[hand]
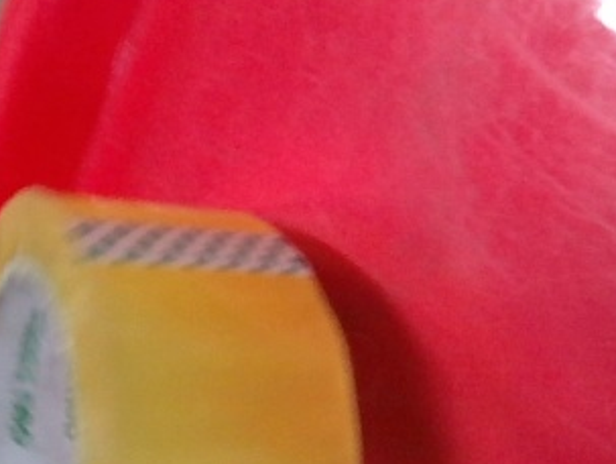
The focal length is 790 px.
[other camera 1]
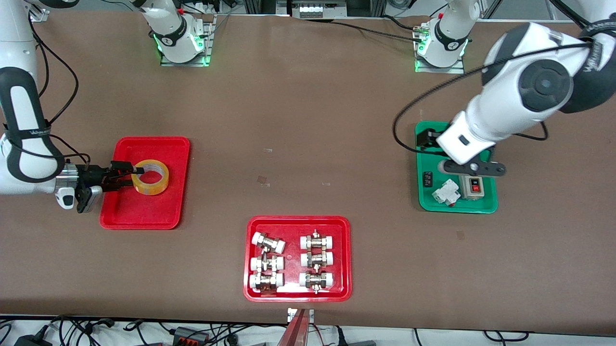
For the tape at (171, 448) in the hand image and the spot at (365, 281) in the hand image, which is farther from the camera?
the spot at (365, 281) in the hand image
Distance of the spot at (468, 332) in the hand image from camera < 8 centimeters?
no
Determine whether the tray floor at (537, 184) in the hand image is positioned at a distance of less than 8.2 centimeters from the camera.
no
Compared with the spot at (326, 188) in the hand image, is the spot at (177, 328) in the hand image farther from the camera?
no
